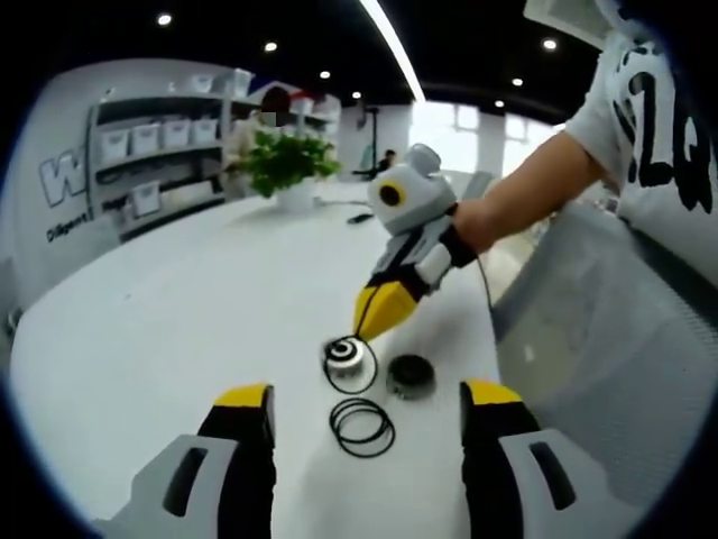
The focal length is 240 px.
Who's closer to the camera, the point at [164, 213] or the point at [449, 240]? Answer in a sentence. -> Depth-wise, of the point at [164, 213] and the point at [449, 240], the nearer is the point at [449, 240].
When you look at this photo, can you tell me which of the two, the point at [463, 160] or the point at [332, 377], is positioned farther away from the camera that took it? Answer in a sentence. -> Looking at the point at [463, 160] and the point at [332, 377], the one further back is the point at [463, 160].
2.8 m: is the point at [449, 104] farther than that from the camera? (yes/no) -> Yes.
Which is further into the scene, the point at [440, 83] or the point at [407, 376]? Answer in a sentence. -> Between the point at [407, 376] and the point at [440, 83], the one that lies farther from the camera is the point at [440, 83].
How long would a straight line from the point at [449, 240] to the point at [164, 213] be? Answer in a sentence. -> The Euclidean distance from the point at [449, 240] to the point at [164, 213] measures 2.55 m.
